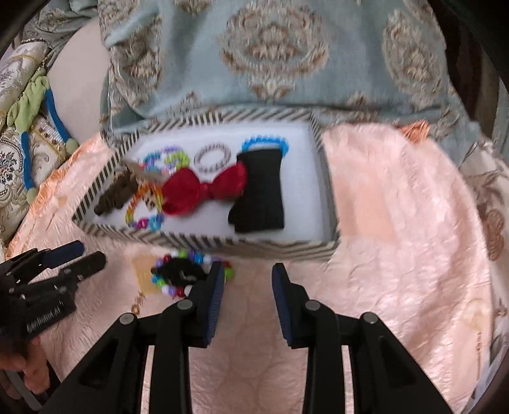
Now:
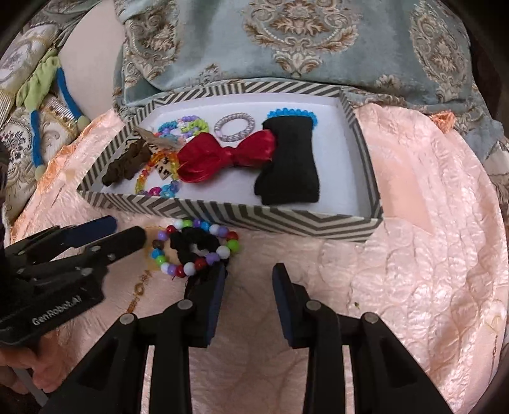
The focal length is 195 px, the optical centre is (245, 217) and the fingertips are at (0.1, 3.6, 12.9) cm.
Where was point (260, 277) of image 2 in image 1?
[238, 296]
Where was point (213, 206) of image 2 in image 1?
[192, 238]
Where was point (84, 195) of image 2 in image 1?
[79, 224]
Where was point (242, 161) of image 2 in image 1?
[218, 195]
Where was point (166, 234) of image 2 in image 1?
[162, 262]
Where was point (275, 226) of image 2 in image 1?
[246, 252]
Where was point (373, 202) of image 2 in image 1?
[332, 226]
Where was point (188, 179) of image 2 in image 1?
[171, 212]
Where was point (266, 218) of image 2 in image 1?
[237, 247]
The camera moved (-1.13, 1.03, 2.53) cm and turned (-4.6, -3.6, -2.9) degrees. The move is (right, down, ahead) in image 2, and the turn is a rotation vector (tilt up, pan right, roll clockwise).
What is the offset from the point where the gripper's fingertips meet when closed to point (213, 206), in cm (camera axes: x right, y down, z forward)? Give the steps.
Match in image 1: (192, 238)
Lens distortion: small
Without the rotation = (192, 238) rotated by (4.6, 3.6, 2.9) degrees = (205, 220)
Shift in y = 220 − 206 = 14 px
Pixels from centre = 220 − 217 = 3 px
Depth = (focal length × move down − pixels from centre × move ahead) ÷ shift = (195 × 1.03 − 3 × 2.53) ÷ 14 = (200.85 − 7.59) ÷ 14 = 193.26 ÷ 14 = 13.8 cm
Right of the camera = (x − centre x) × depth ÷ focal length = (213 − 245) × 13.8 ÷ 195 = -2.3 cm
Down from the camera = (y − centre y) × depth ÷ focal length = (206 − 217) × 13.8 ÷ 195 = -0.8 cm
From the fingertips = (right, down, depth) − fingertips = (-2.3, -0.8, 13.8) − (0.1, 3.6, 12.9) = (-2.4, -4.4, 0.9) cm
Is that point where the fingertips would close? no
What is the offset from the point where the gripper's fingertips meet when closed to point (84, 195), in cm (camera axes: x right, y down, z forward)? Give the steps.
Match in image 1: (79, 224)
Lens distortion: too large to triangulate
Depth ≈ 18.6 cm
Right of the camera ≈ -20.8 cm
Down from the camera ≈ -2.8 cm
From the fingertips = (right, down, depth) − fingertips = (-20.8, -2.8, 18.6) − (0.1, 3.6, 12.9) = (-20.9, -6.4, 5.7) cm
Is that point where the fingertips would close? no
